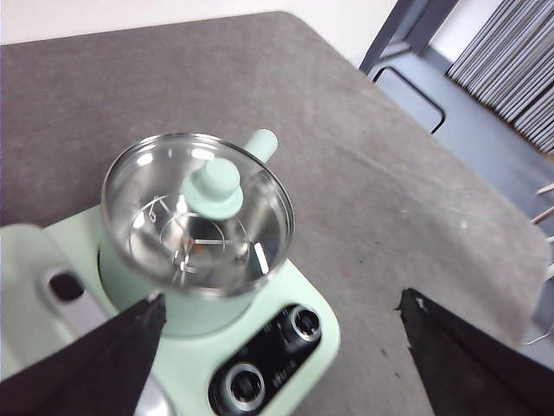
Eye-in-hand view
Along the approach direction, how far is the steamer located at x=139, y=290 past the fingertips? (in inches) 5.7 in
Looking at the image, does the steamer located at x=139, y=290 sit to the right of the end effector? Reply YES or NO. NO
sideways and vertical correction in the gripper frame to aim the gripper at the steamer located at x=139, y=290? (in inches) 4.2 in left and 3.4 in down
